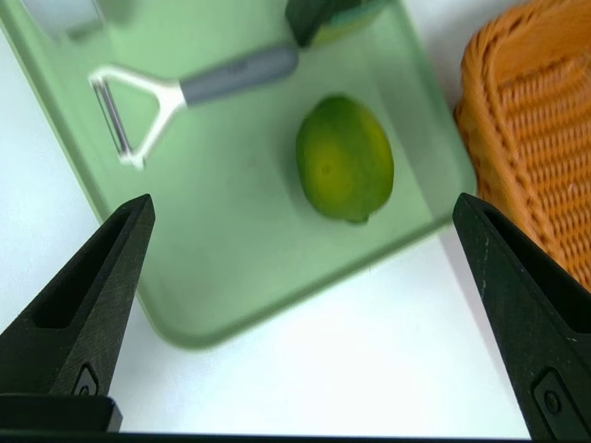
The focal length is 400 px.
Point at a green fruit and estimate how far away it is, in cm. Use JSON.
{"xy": [345, 157], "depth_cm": 24.4}
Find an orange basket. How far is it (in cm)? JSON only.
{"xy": [558, 106], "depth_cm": 32.7}
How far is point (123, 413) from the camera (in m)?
0.281
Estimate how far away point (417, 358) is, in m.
0.324
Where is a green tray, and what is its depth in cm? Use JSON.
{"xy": [247, 251], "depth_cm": 29.8}
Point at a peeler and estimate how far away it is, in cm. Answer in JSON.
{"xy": [263, 66], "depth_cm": 27.9}
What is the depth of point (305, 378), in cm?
30.7
